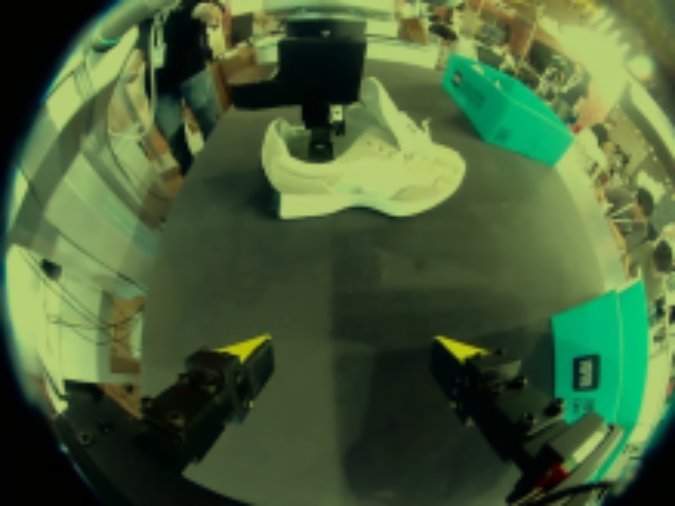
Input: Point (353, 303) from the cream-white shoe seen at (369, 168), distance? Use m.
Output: ~0.156m
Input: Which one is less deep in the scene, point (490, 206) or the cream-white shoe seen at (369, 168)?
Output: the cream-white shoe seen at (369, 168)
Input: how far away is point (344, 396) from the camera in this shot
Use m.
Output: ~0.208m
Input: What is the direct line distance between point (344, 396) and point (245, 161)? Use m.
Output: ~0.394m
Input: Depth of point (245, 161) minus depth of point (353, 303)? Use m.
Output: ~0.085m
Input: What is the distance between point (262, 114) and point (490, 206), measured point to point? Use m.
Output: ~0.520m
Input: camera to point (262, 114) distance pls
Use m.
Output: ~0.404m
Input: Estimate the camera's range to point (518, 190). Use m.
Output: ~0.353m
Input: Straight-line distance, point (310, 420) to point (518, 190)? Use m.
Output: ~0.534m
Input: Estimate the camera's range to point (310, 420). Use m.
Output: ~0.194m
